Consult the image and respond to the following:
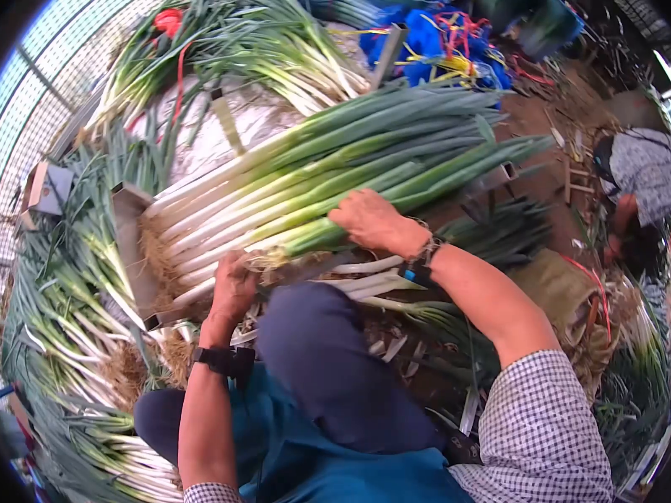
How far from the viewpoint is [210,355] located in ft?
1.024

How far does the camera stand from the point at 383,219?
39.1 cm

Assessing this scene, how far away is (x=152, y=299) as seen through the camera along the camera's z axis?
15.08 inches

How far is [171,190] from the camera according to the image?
517 mm

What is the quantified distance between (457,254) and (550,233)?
3.067 feet

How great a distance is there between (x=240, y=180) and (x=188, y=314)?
0.304 metres

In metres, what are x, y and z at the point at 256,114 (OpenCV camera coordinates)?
(-0.276, -0.473, 0.774)

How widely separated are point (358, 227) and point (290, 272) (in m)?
0.188

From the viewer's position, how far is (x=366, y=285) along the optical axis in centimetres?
63.6

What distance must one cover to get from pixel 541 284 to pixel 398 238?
2.057 ft

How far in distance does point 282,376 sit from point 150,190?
765 mm

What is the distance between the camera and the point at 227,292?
374 millimetres

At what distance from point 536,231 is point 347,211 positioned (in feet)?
2.889

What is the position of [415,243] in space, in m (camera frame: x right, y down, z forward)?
(0.112, -0.011, 0.350)

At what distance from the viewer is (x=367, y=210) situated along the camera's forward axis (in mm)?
407

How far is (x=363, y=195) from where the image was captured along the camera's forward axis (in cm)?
43.3

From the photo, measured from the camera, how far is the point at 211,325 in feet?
1.120

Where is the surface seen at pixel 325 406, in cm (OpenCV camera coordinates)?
(-1.4, 18.8, 27.4)
